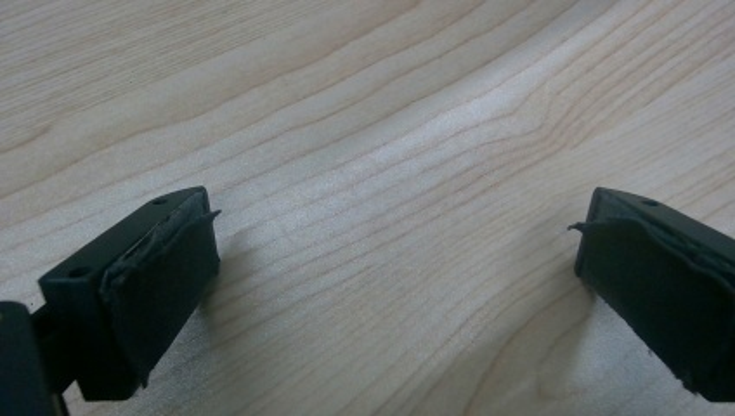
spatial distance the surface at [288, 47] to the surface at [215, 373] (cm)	10.2
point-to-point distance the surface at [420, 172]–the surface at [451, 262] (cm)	2.8
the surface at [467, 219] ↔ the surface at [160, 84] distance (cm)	10.6
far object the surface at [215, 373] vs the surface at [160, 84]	surface at [160, 84]
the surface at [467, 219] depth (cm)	10.7
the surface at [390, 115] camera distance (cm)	11.9
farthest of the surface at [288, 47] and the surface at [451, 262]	surface at [288, 47]
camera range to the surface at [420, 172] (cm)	11.2
